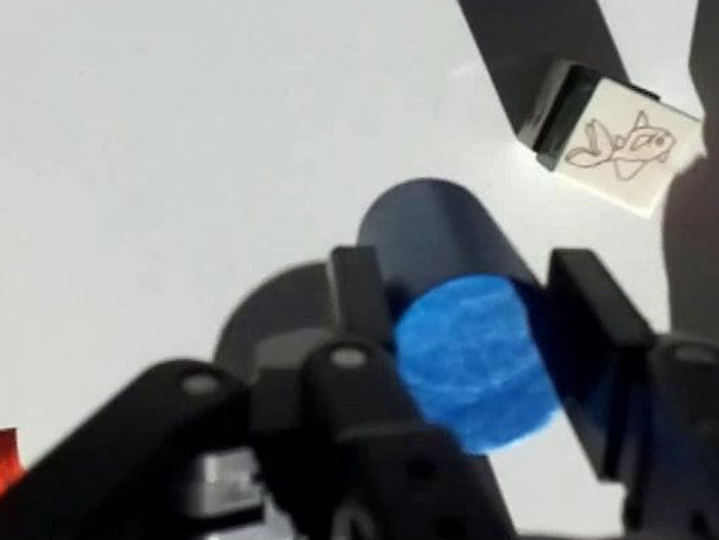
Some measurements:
Operator: Depth-wise, how much farther is the point at (40, 292) than the point at (488, 343)? Use inches. No need to be exact. Return JSON.
Robot: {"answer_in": 8}
Operator: Say the depth of the point at (255, 514). Use inches. No need to be exact. Return JSON.
Robot: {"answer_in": 5}
Operator: What is the distance between the camera and the point at (141, 185)? Use inches. No need to be exact. Return JSON.
Robot: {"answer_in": 13}
Operator: What's the depth of the point at (288, 288) in this frame? Use inches. No need to be exact. Return JSON.
Robot: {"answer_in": 14}
Operator: What is the depth value of the point at (169, 91)? Use inches. No need to be exact. Return JSON.
Robot: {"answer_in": 13}
